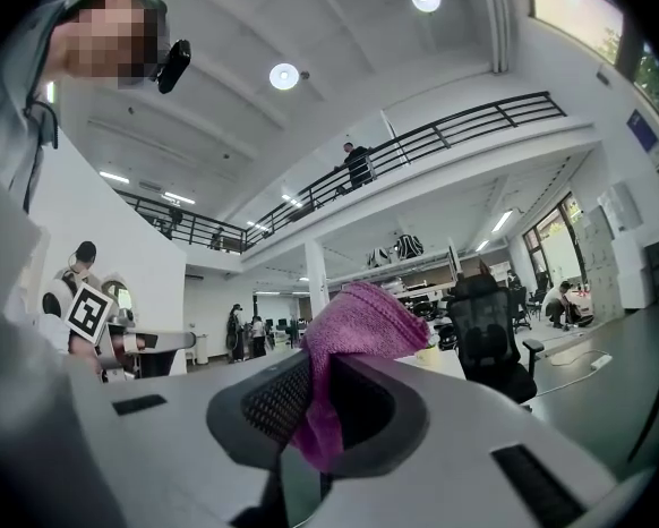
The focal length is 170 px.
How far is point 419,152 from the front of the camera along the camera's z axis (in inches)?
90.27

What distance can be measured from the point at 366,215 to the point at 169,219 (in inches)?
190.43

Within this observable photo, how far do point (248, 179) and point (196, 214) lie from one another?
7.812 feet

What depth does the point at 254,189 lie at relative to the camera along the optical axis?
4.987 m

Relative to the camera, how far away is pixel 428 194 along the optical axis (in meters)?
2.008

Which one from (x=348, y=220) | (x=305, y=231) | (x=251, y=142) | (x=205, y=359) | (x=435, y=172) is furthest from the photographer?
(x=251, y=142)

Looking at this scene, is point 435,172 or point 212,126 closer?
point 435,172

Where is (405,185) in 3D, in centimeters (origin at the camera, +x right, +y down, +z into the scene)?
(106.0, -108.9, 213.8)

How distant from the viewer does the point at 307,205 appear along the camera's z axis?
3.520m

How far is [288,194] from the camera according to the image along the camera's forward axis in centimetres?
566.7

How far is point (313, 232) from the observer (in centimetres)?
300.1

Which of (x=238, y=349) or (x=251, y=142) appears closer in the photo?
(x=238, y=349)

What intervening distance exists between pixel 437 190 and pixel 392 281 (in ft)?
4.491

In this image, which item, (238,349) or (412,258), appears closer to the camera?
(412,258)

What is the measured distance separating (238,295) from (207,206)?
13.741ft

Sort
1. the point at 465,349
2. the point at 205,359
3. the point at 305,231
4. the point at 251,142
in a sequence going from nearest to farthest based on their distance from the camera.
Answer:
the point at 465,349 < the point at 305,231 < the point at 205,359 < the point at 251,142

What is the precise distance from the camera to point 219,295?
15.044 feet

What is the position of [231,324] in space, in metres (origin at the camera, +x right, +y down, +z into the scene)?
(-2.568, 1.595, 3.967)

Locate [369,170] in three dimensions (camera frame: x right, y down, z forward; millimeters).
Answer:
(703, -1624, 2720)

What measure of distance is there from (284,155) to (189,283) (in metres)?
4.494

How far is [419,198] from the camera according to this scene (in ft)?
6.915

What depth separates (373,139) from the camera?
3.991 meters

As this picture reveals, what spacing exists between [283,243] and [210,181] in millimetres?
4655
